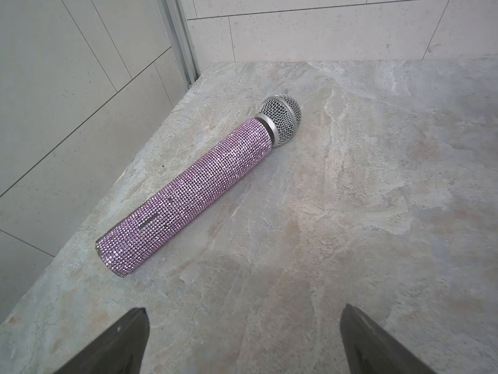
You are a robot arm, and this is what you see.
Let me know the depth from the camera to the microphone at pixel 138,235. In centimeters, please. 17.0 cm
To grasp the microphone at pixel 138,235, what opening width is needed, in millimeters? 36 mm
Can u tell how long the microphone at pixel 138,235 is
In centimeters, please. 22.4 cm
